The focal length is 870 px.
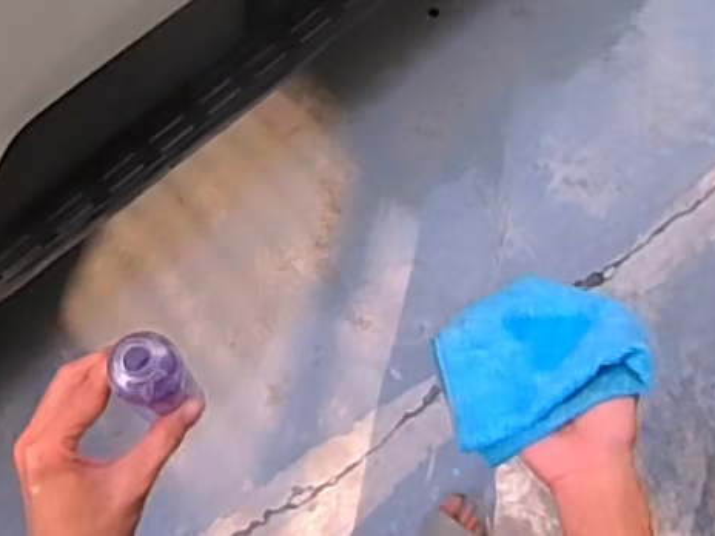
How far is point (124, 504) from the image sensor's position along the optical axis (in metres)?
0.523

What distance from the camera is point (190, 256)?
1810 mm

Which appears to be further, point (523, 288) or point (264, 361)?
point (264, 361)

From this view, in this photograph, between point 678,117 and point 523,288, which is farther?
point 678,117

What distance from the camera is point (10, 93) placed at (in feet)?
4.065

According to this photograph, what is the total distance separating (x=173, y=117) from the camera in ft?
4.705

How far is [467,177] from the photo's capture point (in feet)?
6.093

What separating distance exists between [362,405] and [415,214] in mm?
417

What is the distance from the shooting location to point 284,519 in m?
1.588

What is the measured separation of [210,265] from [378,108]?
0.510m

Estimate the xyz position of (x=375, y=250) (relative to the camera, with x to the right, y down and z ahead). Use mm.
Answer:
(36, -36, 1794)

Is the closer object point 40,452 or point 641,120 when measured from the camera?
point 40,452

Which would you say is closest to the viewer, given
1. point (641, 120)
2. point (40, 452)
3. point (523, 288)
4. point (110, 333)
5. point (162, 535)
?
point (40, 452)

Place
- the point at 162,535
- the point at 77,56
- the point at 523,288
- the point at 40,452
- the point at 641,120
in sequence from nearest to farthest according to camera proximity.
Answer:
the point at 40,452, the point at 523,288, the point at 77,56, the point at 162,535, the point at 641,120

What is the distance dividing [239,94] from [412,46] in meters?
0.630

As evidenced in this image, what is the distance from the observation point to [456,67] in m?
1.971

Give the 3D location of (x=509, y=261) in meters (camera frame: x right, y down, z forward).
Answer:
(0.310, -0.014, 1.784)

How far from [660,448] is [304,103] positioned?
1.023 m

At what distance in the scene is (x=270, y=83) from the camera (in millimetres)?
1542

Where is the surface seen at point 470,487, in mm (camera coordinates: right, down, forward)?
(206, 400, 1592)

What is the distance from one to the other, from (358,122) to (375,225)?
0.251m

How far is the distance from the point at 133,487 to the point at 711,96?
179.8cm

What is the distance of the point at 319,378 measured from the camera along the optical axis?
1695mm
